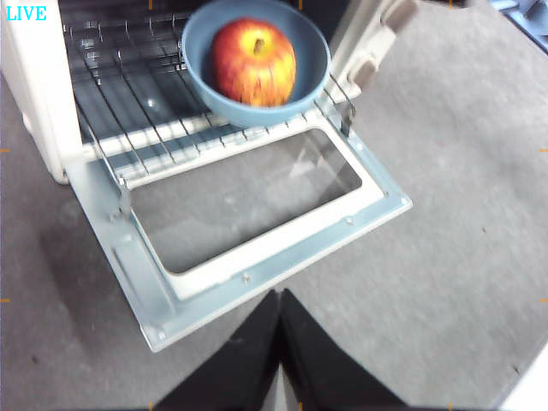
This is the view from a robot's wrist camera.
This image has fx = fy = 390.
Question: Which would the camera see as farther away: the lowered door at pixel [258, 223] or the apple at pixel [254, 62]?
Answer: the lowered door

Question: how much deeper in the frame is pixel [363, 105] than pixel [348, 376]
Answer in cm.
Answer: 47.5 centimeters

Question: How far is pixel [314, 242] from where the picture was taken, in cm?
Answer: 35.3 centimeters

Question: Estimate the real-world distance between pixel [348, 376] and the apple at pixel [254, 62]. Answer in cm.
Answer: 30.0 centimeters

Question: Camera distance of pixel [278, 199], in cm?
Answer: 42.1 centimeters

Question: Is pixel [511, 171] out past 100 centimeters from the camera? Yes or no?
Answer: no

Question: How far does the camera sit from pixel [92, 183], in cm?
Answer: 32.7 centimeters

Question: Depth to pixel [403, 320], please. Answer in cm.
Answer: 39.2 centimeters

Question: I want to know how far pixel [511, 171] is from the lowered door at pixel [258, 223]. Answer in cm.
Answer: 40.9 centimeters

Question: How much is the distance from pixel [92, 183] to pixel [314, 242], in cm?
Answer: 19.7 centimeters

